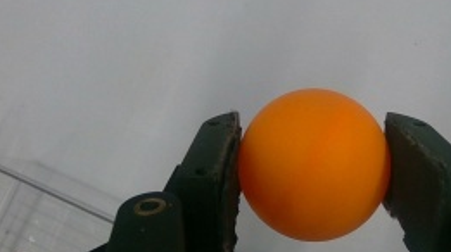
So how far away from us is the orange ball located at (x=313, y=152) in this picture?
From the viewpoint of this photo, the orange ball located at (x=313, y=152) is 7.7 cm away.
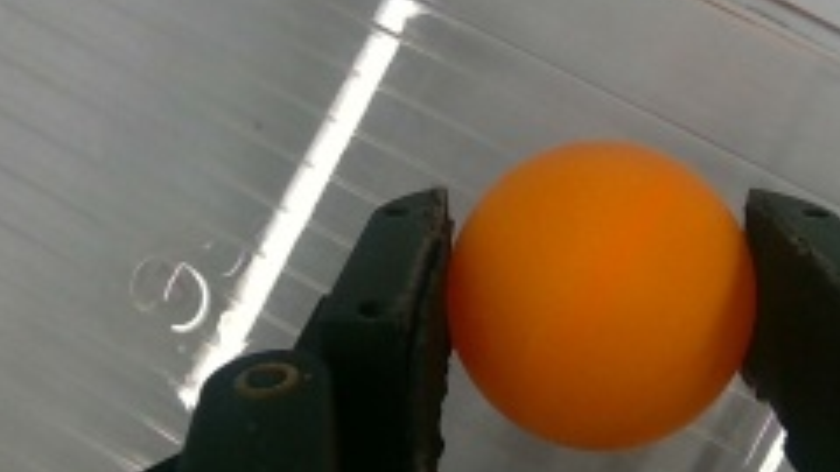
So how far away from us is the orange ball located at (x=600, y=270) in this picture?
From the viewpoint of this photo, the orange ball located at (x=600, y=270) is 7.6 cm away.
